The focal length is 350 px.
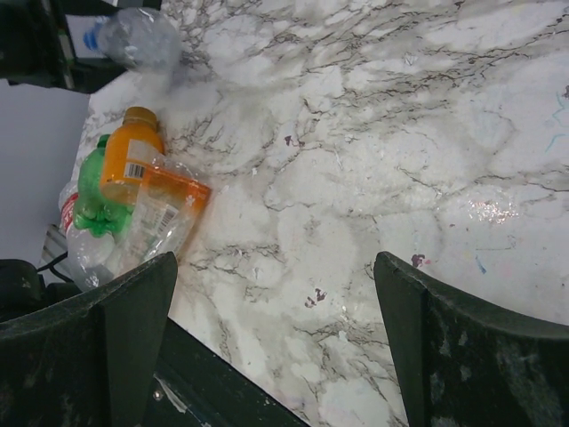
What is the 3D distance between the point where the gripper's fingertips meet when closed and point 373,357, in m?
0.13

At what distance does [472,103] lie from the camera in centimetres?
21.4

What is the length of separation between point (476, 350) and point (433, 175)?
0.566 ft

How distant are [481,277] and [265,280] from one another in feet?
0.55

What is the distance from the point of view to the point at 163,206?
367 millimetres

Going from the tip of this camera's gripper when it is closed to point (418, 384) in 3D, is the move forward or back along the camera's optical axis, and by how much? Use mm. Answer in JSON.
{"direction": "back", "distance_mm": 49}

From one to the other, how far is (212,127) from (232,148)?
0.05 meters

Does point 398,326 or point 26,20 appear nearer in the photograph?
point 398,326

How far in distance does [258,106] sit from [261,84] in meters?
0.02

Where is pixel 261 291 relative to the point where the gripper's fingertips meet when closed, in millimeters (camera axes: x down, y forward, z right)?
(46, 154, -16)

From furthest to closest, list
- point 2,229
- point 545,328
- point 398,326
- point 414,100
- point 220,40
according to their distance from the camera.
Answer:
point 2,229 > point 220,40 > point 414,100 > point 398,326 > point 545,328

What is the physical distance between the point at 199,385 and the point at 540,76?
363 mm

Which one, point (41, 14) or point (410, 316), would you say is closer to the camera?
point (410, 316)

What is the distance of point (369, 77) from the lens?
10.38 inches

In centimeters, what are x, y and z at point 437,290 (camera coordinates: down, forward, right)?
(2.1, 9.8, 4.3)

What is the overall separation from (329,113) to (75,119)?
1.943 feet

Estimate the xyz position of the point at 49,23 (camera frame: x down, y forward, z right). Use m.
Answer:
(-0.160, 0.286, -0.197)

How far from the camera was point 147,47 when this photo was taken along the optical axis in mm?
340

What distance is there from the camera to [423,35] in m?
0.24

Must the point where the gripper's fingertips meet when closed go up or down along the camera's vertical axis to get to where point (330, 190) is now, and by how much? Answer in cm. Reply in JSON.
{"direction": "up", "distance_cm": 3.9}

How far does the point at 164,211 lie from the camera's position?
1.202 ft

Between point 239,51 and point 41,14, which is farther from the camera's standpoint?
point 239,51

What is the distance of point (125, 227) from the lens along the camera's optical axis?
1.534ft

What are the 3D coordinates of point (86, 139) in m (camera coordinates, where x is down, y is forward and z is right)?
(-0.138, 0.619, -0.360)

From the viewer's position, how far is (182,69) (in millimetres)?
441

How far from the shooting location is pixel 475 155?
0.685 ft

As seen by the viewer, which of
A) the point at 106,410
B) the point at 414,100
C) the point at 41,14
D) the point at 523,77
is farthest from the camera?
the point at 41,14
